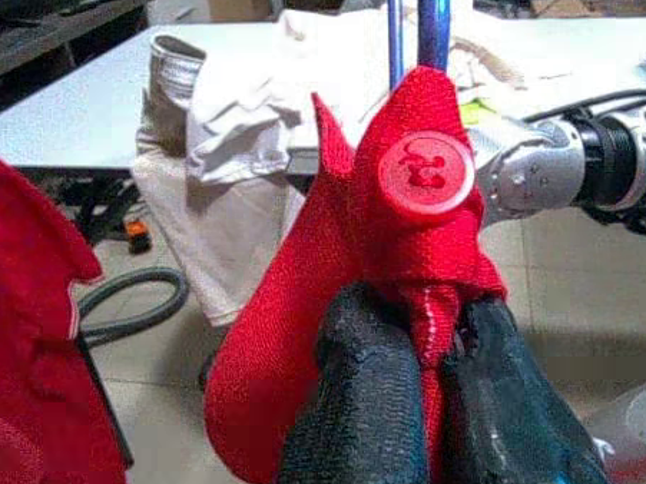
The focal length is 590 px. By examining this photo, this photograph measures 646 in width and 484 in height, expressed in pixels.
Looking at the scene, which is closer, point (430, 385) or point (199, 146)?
point (430, 385)

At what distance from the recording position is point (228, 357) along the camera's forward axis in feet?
0.40

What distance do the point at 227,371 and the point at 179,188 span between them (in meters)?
0.62

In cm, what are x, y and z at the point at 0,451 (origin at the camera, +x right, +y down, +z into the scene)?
(-31.7, 20.7, 57.9)

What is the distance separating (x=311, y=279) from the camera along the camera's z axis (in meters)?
0.11

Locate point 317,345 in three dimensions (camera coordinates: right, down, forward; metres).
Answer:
(-0.001, 0.013, 0.071)

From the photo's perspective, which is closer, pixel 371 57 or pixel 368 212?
pixel 368 212

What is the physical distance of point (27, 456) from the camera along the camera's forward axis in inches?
23.77

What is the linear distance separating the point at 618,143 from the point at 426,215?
32.3cm

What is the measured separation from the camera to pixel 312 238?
4.55 inches

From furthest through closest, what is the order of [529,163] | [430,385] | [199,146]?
1. [199,146]
2. [529,163]
3. [430,385]

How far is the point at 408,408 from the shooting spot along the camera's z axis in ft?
0.20

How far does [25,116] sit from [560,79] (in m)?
0.80

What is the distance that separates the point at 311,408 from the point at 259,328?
58 millimetres

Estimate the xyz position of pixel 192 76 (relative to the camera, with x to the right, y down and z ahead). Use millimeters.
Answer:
(-144, -183, 659)

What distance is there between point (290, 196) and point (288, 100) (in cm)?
11.2

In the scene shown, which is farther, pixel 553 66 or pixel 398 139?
pixel 553 66

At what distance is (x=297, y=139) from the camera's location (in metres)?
0.66

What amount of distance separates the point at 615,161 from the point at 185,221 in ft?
1.72

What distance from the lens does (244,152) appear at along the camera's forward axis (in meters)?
0.68

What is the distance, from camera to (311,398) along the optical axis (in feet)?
0.21

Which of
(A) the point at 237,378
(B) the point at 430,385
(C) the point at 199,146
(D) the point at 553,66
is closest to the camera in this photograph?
(B) the point at 430,385

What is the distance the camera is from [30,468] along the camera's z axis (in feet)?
1.99
